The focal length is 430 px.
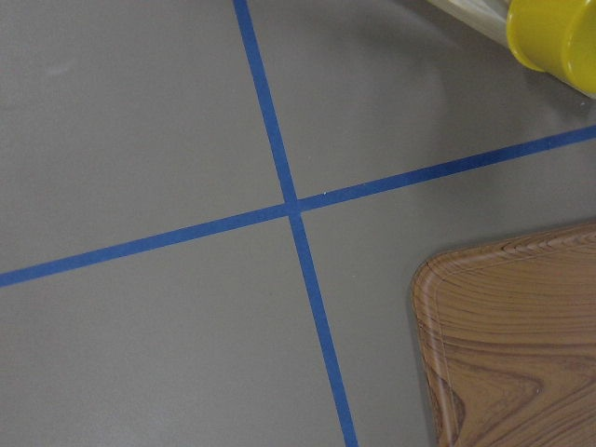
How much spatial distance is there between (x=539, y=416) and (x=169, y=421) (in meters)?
0.29

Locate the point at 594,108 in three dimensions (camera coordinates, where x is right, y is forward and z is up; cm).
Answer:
(23.2, 33.7, 9.2)

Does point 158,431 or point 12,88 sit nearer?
point 12,88

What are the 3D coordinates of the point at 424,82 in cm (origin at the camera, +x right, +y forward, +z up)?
(9.6, 33.0, 10.9)

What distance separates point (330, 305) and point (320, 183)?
9.7cm

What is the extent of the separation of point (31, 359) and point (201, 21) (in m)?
0.29

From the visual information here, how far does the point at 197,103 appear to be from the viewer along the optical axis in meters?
0.33

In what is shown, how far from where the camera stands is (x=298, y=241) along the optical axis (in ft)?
1.11

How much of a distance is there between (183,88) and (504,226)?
27.0 cm

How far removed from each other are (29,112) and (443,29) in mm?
317

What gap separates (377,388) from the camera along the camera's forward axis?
35.1 centimetres

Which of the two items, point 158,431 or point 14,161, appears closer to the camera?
point 14,161

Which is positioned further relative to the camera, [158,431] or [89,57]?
[158,431]

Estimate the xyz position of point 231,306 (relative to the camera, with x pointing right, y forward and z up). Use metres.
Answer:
(-0.052, 0.340, -0.064)

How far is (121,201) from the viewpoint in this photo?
0.33 m

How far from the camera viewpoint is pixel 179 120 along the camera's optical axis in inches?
12.83

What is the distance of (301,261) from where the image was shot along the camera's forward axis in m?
0.34

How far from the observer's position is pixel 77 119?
1.060 ft

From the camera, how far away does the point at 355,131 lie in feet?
1.09

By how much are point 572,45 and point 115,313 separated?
35.3cm

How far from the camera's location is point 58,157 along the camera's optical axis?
32.5 centimetres
